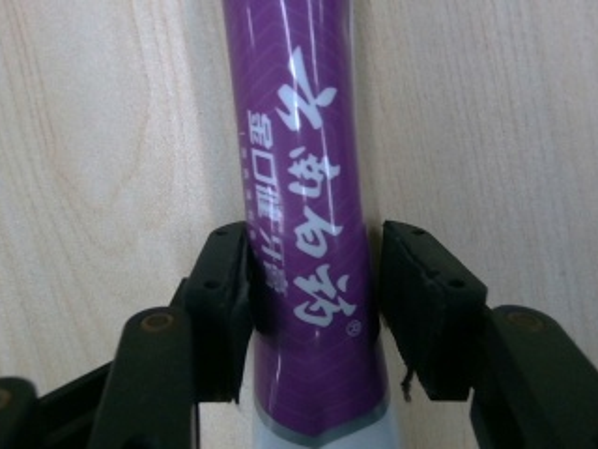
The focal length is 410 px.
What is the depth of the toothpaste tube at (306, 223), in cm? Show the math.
Real size ~ 2.3 cm
Opposite edges: (249, 228), (361, 220)
Size in pixels = sqrt((361 - 249)**2 + (228 - 220)**2) = 112 px
Depth = focal length * real size / size in pixels = 410 * 2.3 / 112 = 8.4 cm
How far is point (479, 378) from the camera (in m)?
0.068
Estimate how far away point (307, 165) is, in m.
0.077
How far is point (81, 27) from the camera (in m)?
0.108
